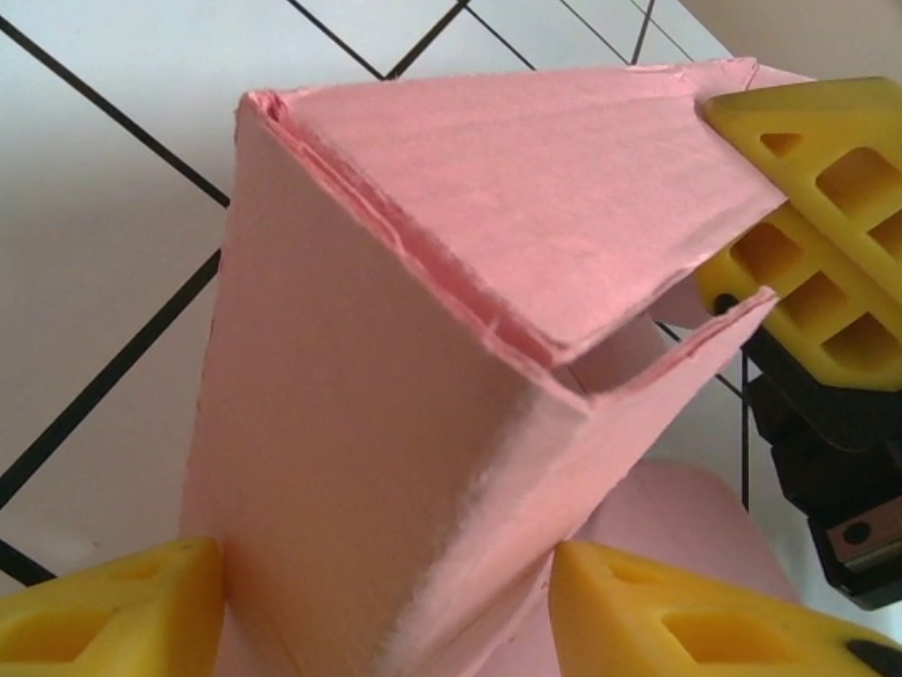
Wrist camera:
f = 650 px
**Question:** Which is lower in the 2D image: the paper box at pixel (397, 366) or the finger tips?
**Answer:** the finger tips

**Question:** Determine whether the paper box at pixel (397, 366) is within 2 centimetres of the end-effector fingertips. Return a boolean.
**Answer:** false

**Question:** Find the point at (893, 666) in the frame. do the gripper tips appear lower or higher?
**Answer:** higher

